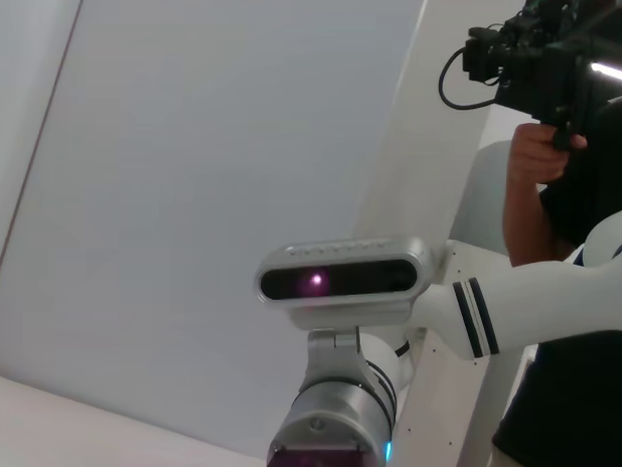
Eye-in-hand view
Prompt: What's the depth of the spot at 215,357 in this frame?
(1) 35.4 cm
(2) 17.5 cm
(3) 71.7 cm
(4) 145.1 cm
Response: (3) 71.7 cm

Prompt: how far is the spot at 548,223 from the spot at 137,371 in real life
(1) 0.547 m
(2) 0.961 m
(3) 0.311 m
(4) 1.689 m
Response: (1) 0.547 m

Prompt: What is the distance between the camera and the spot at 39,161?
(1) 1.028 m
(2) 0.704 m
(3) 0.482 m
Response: (2) 0.704 m

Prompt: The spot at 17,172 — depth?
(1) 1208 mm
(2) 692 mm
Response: (2) 692 mm

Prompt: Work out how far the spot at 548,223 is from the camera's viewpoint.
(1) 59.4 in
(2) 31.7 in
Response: (2) 31.7 in

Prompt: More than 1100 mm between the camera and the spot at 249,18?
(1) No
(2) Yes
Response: (1) No

